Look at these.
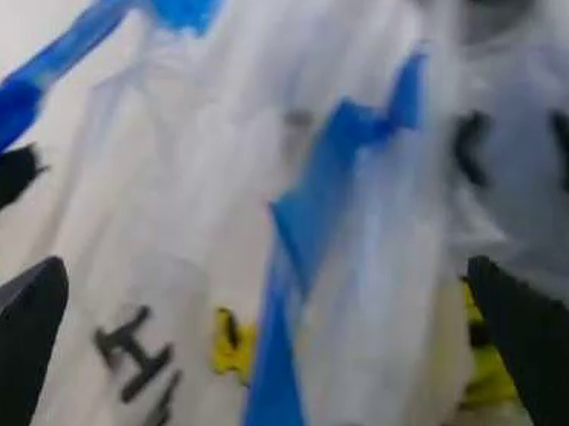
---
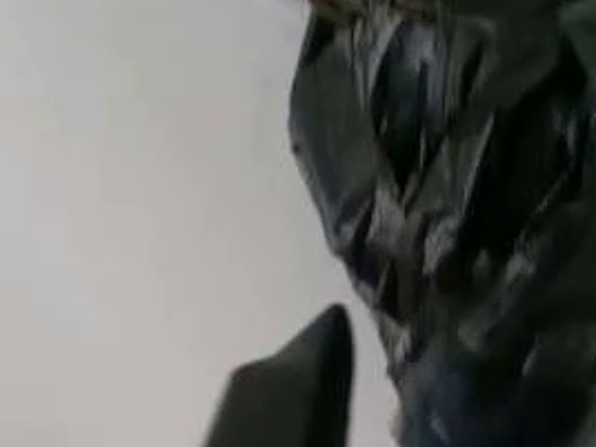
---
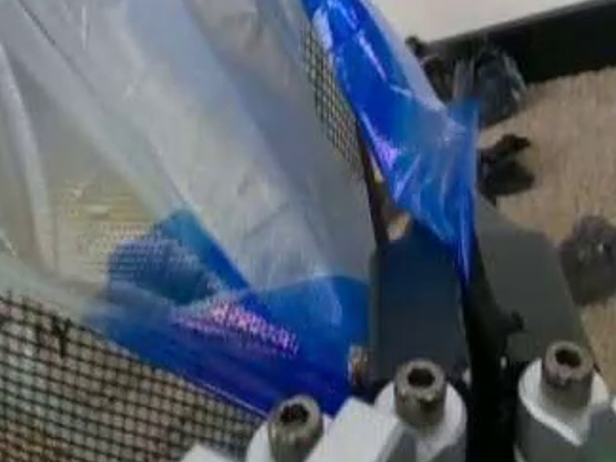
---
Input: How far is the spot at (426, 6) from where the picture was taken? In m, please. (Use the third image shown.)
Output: 0.571m
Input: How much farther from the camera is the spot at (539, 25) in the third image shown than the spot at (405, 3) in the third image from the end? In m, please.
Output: 0.245m
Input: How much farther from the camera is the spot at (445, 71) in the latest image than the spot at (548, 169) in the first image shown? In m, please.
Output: 0.311m
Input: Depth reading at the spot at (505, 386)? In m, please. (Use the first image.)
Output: 0.290m
